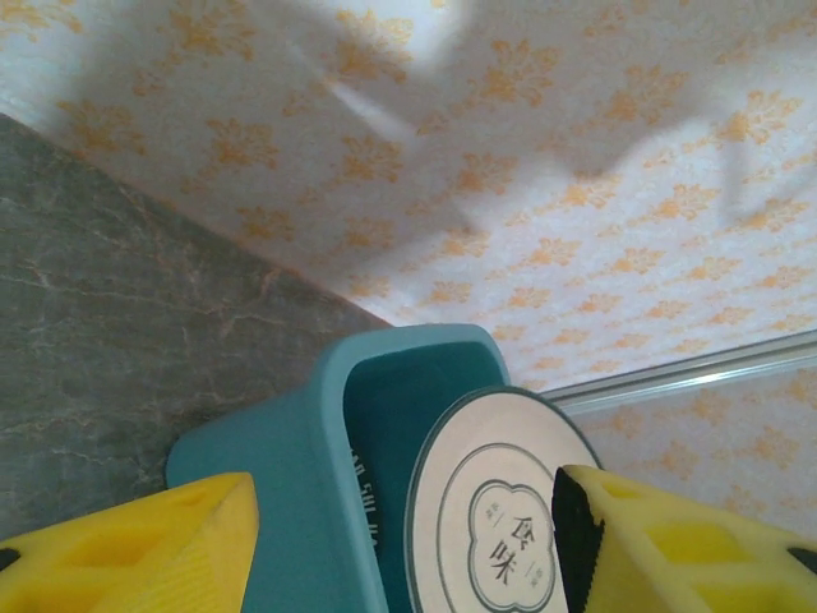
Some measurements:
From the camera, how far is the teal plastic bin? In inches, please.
Somewhere near 17.8 in.
